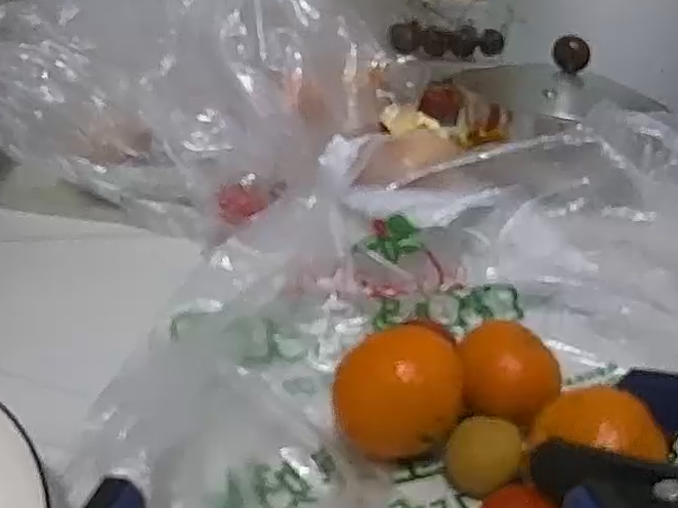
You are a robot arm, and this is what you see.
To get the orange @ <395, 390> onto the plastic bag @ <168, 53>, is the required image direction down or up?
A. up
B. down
A. up
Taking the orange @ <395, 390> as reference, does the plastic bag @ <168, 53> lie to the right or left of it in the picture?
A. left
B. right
A. left
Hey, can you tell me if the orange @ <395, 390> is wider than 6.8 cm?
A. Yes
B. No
B. No
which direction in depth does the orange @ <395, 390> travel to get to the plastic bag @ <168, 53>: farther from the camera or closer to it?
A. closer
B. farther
B. farther
